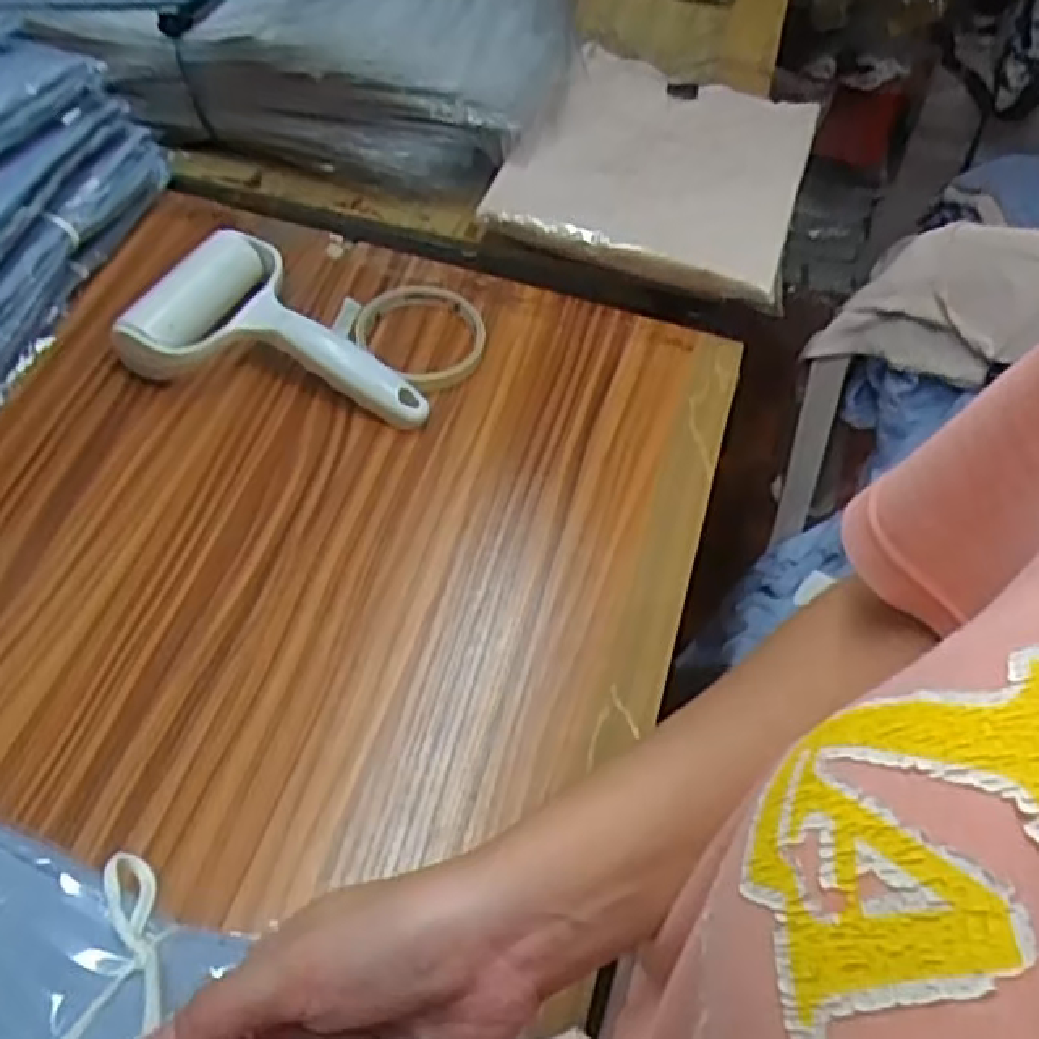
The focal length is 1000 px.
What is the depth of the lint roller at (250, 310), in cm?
62.5
